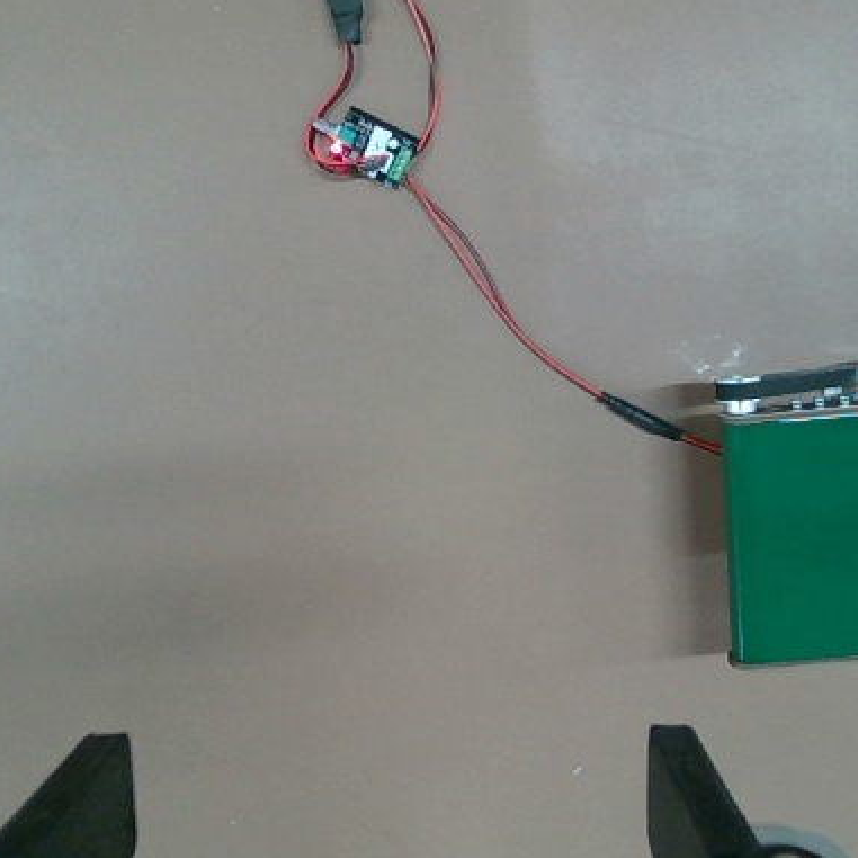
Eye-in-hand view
Is the small circuit board @ [386, 149]'s width bigger than 1.2 in?
Yes

